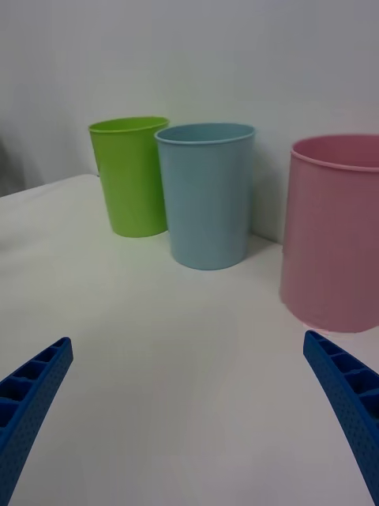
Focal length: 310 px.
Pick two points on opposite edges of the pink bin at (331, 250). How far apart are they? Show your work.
Actual size ≈ 26.2 cm
Edge pixels: (329, 136), (329, 330)
Size in pixels = 330 − 136 = 194 px
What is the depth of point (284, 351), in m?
0.389
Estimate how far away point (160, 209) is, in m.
0.657
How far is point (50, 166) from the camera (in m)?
1.343
